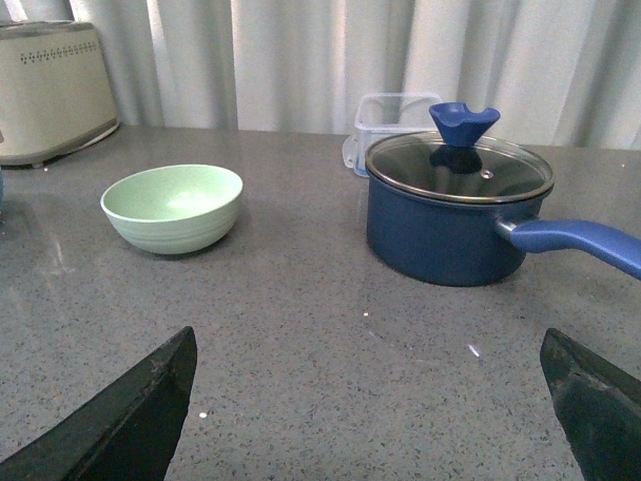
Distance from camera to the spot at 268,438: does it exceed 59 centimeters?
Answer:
No
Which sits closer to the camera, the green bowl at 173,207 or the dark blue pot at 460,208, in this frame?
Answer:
The dark blue pot
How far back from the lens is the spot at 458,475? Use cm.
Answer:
Approx. 22.8 centimeters
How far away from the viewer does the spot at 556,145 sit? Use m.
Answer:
Approx. 0.734 meters
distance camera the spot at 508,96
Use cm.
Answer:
Approx. 69.8 centimeters
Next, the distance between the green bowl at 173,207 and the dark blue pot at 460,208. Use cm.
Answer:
Approx. 31.5 centimeters
